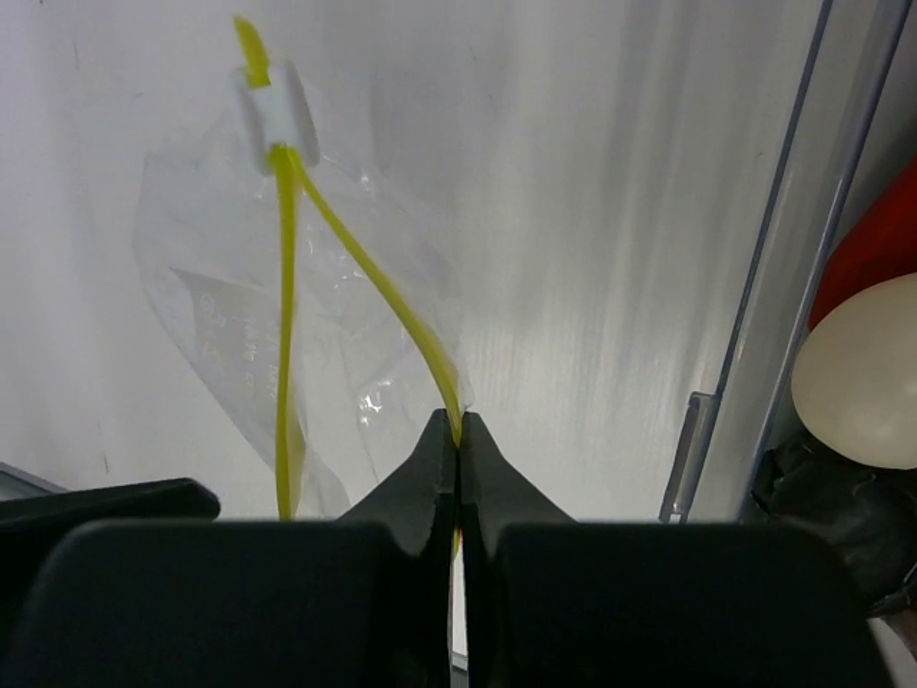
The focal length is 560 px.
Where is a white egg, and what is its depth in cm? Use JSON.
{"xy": [854, 373], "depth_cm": 15.3}
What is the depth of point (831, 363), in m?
0.160
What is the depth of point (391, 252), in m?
0.257
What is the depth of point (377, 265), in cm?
26.1
